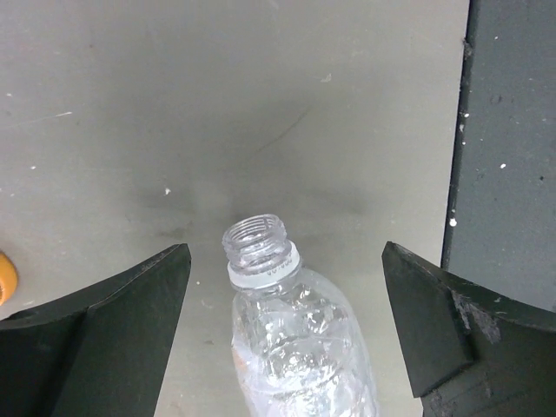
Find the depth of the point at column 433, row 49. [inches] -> about 5.3 in
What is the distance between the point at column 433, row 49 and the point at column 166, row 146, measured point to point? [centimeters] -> about 12.0 cm
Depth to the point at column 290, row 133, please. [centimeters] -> about 15.0 cm
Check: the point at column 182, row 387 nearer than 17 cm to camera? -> no
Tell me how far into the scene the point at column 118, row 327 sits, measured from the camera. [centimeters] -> about 8.7 cm
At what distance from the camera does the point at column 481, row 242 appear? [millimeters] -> about 170 mm
